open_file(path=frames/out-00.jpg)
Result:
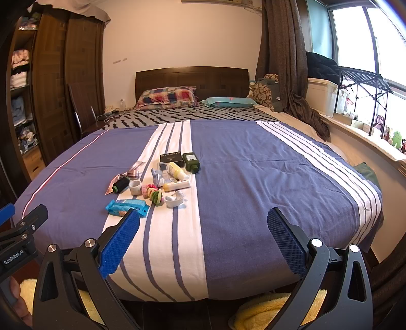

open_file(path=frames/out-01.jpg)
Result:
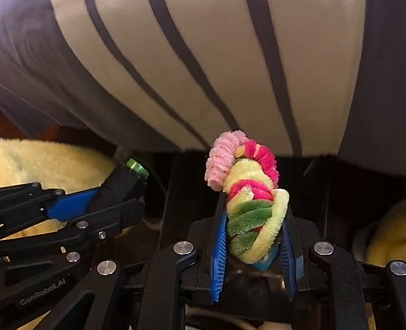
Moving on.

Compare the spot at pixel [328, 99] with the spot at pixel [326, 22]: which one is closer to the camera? The spot at pixel [326, 22]
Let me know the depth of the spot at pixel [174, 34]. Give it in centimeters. Roughly 12.7 cm
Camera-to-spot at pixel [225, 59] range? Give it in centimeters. Roughly 13.4 cm
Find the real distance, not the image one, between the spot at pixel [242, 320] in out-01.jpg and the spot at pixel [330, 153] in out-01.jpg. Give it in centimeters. Roughly 32.4 cm
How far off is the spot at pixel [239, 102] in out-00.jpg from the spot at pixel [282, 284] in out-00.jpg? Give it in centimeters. Roughly 166.1 cm
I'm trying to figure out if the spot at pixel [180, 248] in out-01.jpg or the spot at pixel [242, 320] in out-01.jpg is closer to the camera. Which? The spot at pixel [180, 248] in out-01.jpg
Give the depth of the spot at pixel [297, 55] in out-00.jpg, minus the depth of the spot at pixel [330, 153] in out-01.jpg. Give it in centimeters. 76.7 cm
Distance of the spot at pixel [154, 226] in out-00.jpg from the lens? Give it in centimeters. Roughly 27.1 cm
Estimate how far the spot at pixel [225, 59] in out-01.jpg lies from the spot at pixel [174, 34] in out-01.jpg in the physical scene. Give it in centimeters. Roughly 3.3 cm
